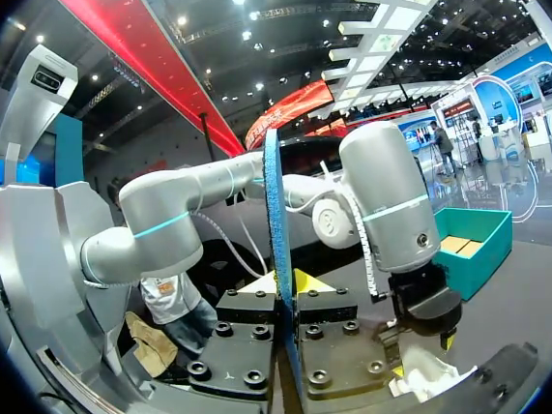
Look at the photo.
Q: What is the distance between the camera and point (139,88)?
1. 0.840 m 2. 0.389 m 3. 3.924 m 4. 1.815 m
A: 3
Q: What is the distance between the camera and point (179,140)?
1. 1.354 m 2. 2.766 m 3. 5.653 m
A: 3
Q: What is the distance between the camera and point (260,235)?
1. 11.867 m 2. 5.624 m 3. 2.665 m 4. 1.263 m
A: 3
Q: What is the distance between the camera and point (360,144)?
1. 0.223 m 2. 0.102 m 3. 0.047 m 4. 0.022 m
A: 1
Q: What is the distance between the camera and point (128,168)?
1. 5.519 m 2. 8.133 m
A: 1
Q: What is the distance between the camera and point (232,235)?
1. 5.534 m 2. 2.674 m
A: 2
